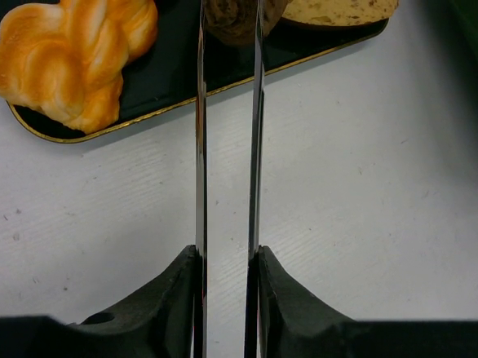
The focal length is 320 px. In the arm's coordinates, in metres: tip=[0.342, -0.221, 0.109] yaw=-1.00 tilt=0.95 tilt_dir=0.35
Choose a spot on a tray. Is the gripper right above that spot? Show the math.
Tray: pixel (161, 79)
Going straight down, the gripper lands at: (199, 240)
Offset right in the picture ~ -0.032 m
Offset up in the picture ~ 0.119 m
Picture right, in the arm's axes = (cos(yaw), sin(yaw)) = (cos(-1.00), sin(-1.00)) = (0.540, -0.841)
Picture up, in the arm's axes = (-sin(yaw), cos(yaw)) = (0.841, 0.540)
Move = offset right * picture right + offset up * picture up = -0.032 * (0.540, -0.841) + 0.119 * (0.841, 0.540) = (0.083, 0.091) m
Goal = tip + move = (0.342, -0.221) + (0.083, 0.091) = (0.425, -0.130) m
Distance to move = sqrt(0.083**2 + 0.091**2) = 0.123 m
Lined up (within 0.02 m)? 0.123 >= 0.02, so no
